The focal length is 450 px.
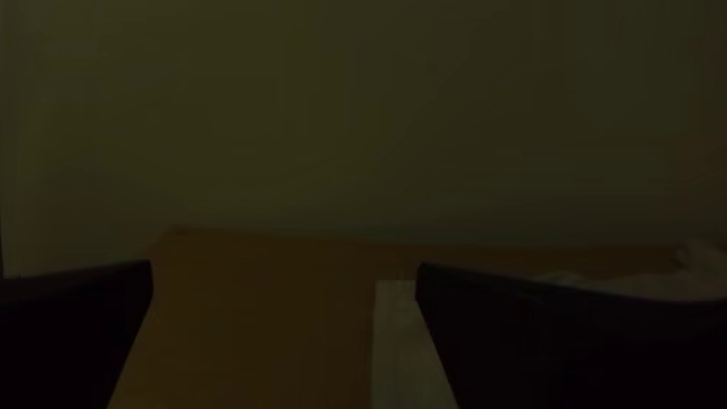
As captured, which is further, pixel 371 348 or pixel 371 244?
pixel 371 244

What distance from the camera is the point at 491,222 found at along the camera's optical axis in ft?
1.962

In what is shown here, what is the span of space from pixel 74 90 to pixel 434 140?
1.701 feet

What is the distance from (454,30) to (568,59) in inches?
6.50

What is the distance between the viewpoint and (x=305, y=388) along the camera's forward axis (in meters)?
0.295

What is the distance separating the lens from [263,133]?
0.567 meters

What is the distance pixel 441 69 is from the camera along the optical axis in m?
0.545

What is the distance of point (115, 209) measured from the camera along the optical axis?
60.0cm

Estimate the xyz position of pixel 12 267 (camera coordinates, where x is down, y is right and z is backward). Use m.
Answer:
(0.137, -0.631, -0.639)

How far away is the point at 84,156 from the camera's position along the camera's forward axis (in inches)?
22.74

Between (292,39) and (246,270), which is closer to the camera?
(246,270)

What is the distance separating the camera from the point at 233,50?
21.13 inches

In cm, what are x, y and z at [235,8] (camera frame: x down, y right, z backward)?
(-25.1, -15.9, -52.1)

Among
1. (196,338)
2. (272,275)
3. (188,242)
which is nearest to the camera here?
(196,338)

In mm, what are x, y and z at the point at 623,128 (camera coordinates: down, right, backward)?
(-96, 378, -563)

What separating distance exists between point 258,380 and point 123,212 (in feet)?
1.410

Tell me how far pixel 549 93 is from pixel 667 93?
214 mm

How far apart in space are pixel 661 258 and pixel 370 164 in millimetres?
441

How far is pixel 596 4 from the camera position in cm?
51.5

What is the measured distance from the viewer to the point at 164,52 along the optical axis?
0.536 meters

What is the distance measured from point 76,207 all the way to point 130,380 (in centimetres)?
45.3

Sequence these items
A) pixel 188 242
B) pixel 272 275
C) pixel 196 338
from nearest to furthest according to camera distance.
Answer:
1. pixel 196 338
2. pixel 272 275
3. pixel 188 242

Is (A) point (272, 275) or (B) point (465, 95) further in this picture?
(B) point (465, 95)
